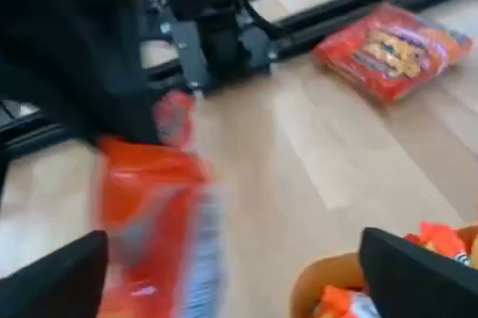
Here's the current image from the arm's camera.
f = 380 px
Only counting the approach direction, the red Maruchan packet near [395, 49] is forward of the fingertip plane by 0.353 m.
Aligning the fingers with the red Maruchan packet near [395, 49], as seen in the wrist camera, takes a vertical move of 0.054 m up.
